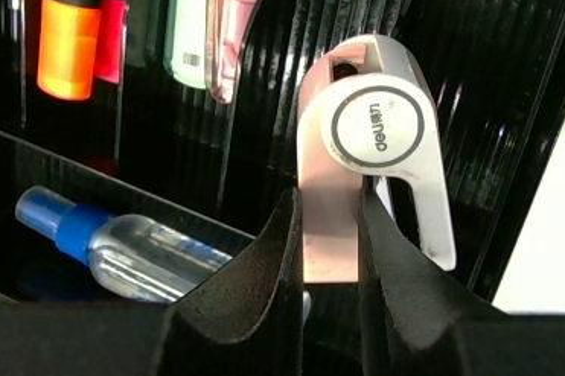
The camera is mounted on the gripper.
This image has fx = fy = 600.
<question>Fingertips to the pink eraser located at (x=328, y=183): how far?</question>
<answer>Roughly 0.8 cm.</answer>
